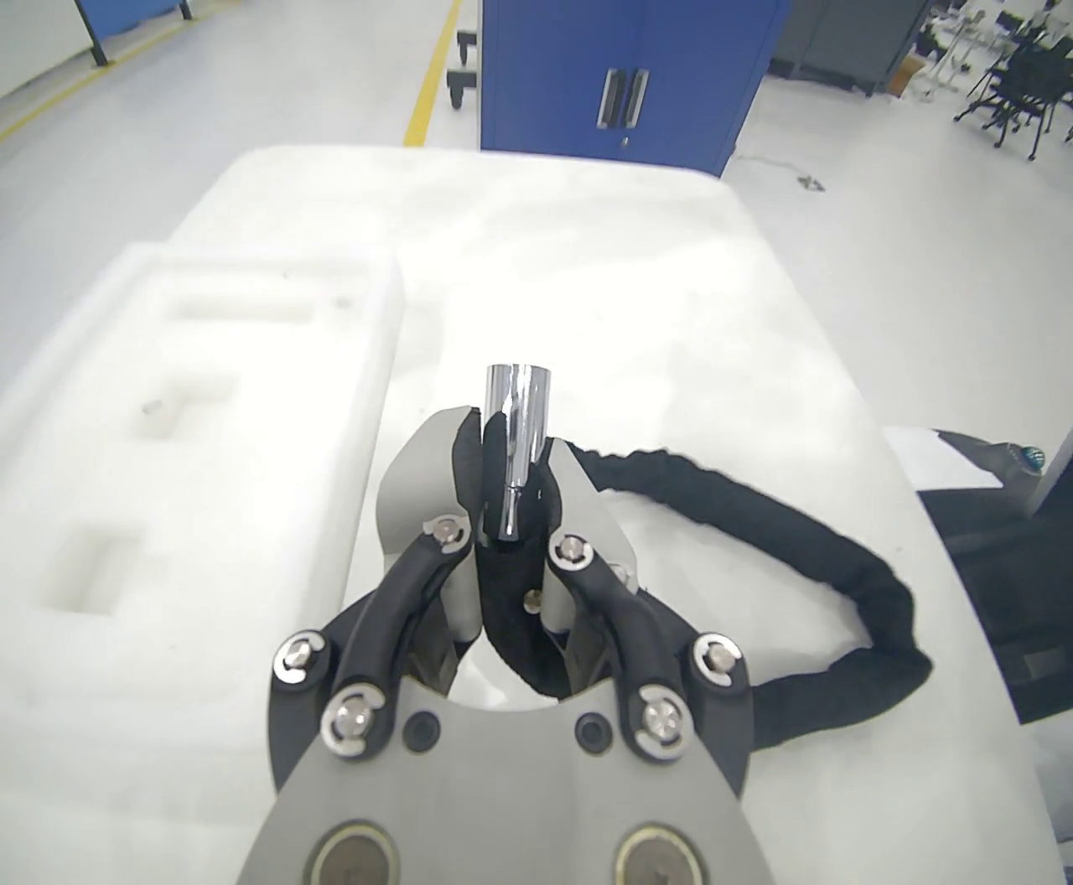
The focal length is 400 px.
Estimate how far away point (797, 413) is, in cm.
28.8
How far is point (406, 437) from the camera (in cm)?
25.5
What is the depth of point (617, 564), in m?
0.089
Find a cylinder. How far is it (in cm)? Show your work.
Position in the image: (515, 391)
Opposite edges: (506, 541), (519, 364)
Span in the image = √((519 − 506)² + (541 − 364)²) = 177 px
True span ≈ 4.9 cm
Distance from the camera = focal length × true span ÷ span in the image = 400 × 4.9 ÷ 177 = 11.1 cm
